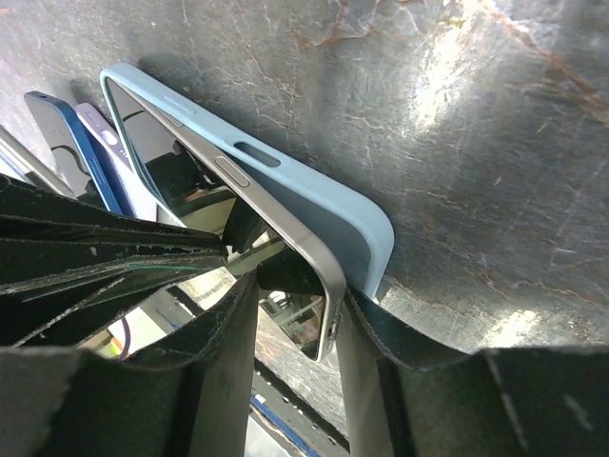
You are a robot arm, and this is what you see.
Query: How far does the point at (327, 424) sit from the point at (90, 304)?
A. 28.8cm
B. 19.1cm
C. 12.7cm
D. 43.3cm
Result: B. 19.1cm
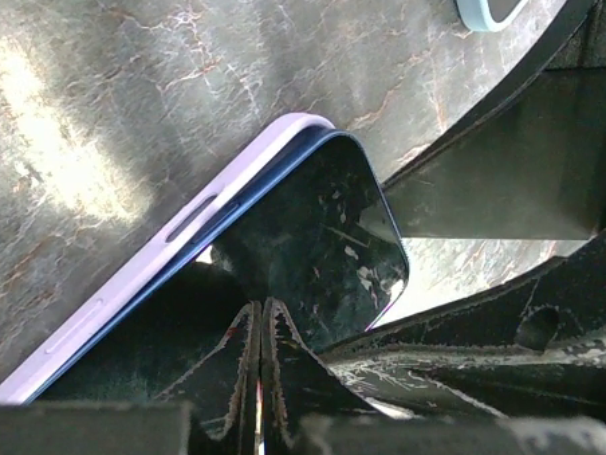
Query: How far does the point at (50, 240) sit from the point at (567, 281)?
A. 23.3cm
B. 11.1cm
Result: B. 11.1cm
